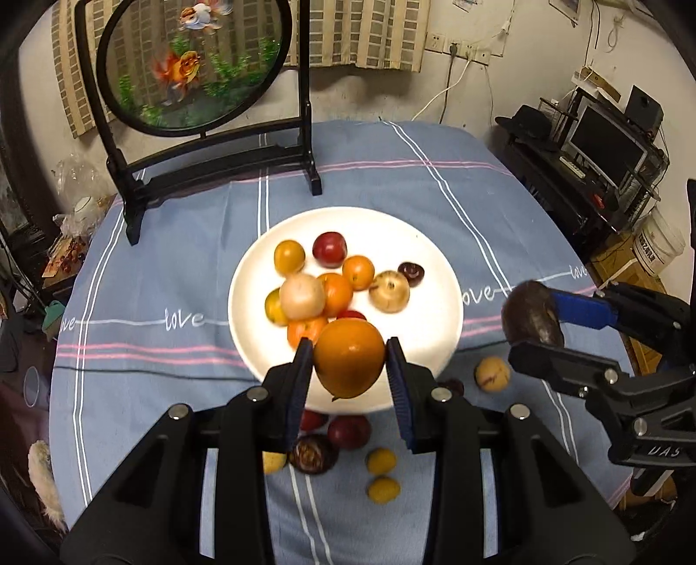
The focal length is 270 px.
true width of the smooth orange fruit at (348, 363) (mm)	33
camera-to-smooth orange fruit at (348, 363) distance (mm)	107
